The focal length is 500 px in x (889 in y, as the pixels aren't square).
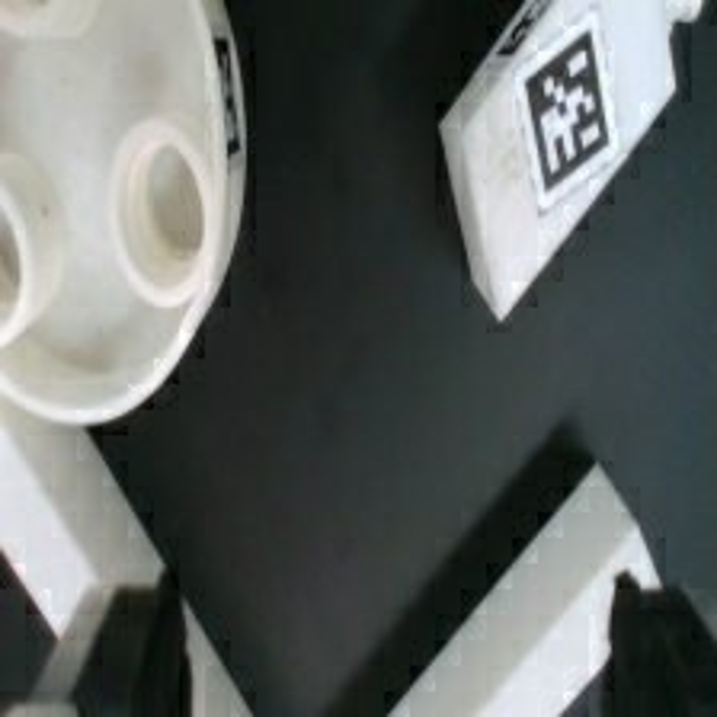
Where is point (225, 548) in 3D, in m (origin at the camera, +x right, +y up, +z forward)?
(-0.056, -0.045, 0.205)

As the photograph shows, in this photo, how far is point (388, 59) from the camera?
17.7cm

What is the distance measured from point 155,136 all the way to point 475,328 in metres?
0.118

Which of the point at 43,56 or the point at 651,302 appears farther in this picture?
the point at 651,302

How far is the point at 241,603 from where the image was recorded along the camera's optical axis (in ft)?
0.687

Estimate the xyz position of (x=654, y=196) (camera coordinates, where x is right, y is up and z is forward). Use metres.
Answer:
(0.108, 0.033, 0.189)

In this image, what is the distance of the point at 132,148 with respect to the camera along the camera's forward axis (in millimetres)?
149

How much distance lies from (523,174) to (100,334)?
144 mm

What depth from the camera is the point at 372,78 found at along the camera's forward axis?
178 millimetres

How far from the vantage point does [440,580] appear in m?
0.212

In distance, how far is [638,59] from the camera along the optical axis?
5.79 inches

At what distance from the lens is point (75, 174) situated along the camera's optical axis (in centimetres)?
17.0

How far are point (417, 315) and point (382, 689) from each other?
9.5 centimetres

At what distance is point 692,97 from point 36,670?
0.287 meters

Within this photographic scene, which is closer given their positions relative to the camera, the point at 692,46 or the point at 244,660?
the point at 692,46

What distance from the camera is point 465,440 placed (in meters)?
0.202

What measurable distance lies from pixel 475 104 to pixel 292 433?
0.097m

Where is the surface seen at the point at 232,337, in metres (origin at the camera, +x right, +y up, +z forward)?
(-0.050, 0.003, 0.192)

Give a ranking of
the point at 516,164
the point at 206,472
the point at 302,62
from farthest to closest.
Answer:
the point at 206,472, the point at 302,62, the point at 516,164

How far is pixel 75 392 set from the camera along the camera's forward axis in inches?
6.63

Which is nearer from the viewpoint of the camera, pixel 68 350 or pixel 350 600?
pixel 68 350

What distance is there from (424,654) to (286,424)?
82mm

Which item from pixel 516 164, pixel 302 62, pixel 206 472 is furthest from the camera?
pixel 206 472
